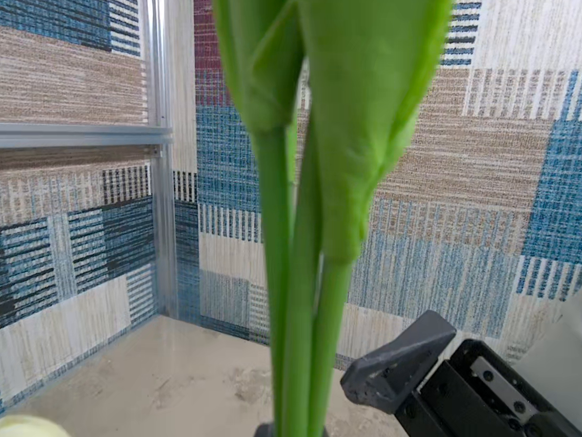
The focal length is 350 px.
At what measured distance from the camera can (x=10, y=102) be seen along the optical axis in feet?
1.68

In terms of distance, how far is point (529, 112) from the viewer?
20.55 inches

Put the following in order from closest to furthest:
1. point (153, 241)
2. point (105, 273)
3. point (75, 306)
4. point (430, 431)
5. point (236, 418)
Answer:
1. point (430, 431)
2. point (236, 418)
3. point (75, 306)
4. point (105, 273)
5. point (153, 241)

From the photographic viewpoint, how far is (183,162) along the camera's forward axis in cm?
77.4

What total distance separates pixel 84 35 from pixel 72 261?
1.173ft

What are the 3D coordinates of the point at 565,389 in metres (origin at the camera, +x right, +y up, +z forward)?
(0.137, -0.080, 0.172)

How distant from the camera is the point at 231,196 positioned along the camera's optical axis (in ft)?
2.44

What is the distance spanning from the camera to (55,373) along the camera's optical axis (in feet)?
2.01

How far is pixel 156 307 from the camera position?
32.84 inches

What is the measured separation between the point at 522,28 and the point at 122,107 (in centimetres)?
66.9

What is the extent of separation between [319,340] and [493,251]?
23.75 inches

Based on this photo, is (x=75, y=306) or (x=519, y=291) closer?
(x=519, y=291)

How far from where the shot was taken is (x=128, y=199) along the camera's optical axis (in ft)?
2.40

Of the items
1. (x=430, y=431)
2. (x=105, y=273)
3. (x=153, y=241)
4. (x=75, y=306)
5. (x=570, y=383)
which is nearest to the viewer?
(x=570, y=383)

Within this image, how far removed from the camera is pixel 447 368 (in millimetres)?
213

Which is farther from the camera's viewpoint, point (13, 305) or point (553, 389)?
point (13, 305)

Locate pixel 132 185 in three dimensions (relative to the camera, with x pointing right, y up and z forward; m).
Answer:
(-0.328, 0.061, 0.739)

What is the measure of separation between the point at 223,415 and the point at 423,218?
441 millimetres

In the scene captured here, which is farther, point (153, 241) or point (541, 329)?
point (153, 241)

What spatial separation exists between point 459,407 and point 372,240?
45.2 cm

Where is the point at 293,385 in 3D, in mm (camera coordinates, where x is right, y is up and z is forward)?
(0, -29, 64)

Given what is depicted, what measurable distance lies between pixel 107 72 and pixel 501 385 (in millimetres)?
717

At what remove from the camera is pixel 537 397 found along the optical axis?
0.18m
